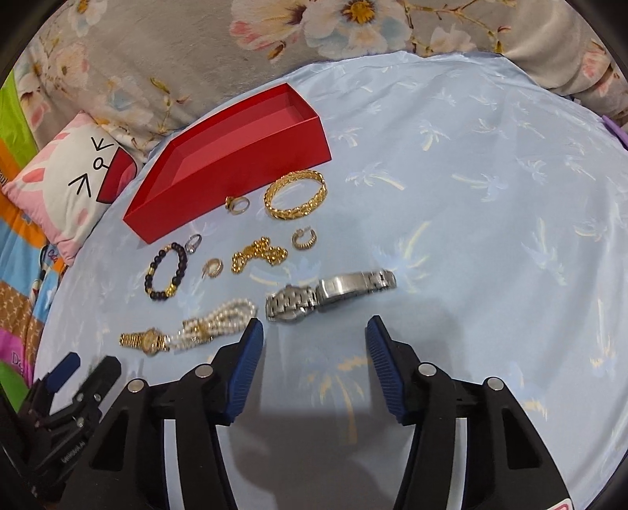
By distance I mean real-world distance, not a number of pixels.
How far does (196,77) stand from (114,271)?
46.2 centimetres

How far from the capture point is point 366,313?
5.11 inches

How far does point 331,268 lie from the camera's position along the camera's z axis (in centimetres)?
15.4

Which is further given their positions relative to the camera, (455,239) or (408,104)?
(408,104)

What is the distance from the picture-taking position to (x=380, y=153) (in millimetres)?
214

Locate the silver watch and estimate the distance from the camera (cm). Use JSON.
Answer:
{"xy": [330, 294], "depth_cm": 13.0}

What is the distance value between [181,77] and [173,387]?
2.051ft

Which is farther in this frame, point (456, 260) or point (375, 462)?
point (456, 260)

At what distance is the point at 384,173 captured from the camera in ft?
0.637

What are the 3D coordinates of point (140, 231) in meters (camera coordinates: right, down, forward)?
(-0.206, -0.038, 0.230)

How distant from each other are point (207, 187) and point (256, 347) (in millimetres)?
176

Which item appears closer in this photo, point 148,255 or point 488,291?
point 488,291

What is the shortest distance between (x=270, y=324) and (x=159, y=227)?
0.636ft

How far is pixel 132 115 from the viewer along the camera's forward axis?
0.420 m

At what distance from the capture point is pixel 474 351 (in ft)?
0.321

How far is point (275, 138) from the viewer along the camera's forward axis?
0.196 meters

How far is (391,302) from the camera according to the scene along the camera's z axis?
12.9 centimetres

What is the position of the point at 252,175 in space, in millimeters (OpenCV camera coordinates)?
(-62, -86, 220)
